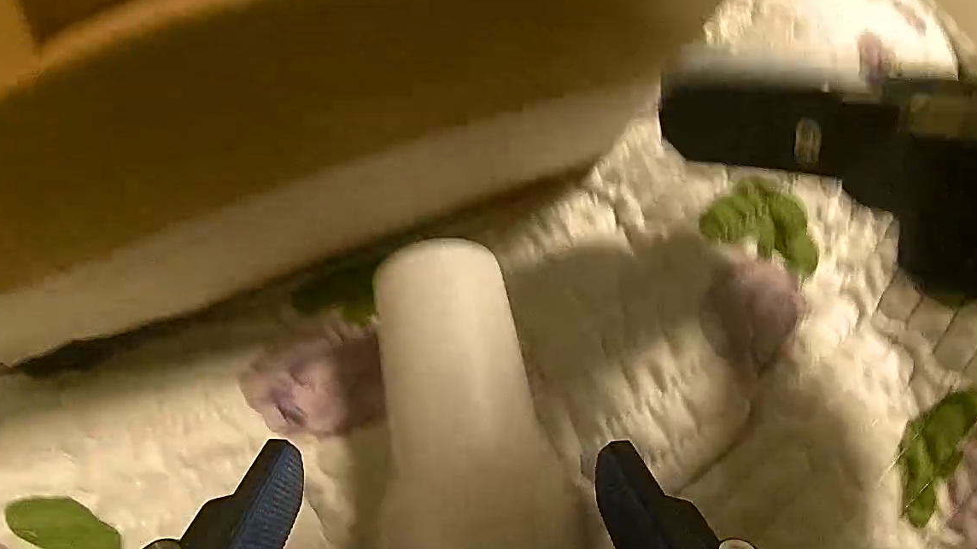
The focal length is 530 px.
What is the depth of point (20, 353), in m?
0.10
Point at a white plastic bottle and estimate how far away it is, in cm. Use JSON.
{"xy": [469, 473], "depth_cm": 8.9}
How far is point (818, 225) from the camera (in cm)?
15.4
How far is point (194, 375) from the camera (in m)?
0.13
